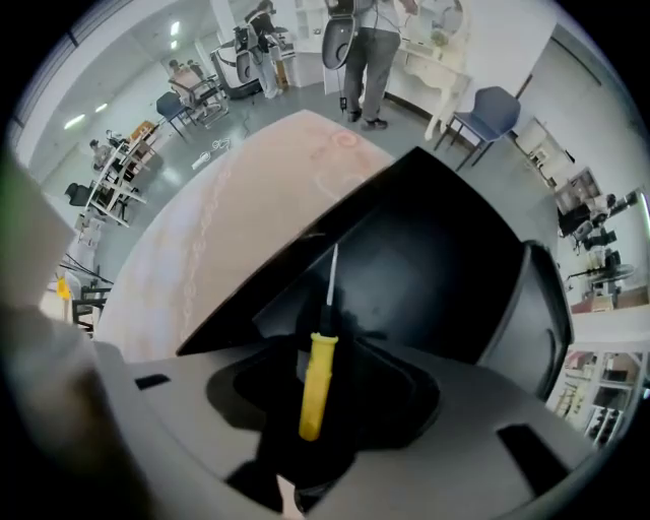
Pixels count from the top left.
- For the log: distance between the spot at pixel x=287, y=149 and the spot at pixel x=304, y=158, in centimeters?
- 3.6 centimeters
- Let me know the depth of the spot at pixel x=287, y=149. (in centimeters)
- 19.1 centimeters
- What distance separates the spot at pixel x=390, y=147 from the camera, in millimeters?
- 1148 millimeters
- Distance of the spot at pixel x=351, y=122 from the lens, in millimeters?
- 1260 millimeters
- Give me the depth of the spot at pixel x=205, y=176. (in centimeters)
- 18.8 centimeters
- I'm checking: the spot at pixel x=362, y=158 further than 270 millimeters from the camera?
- No
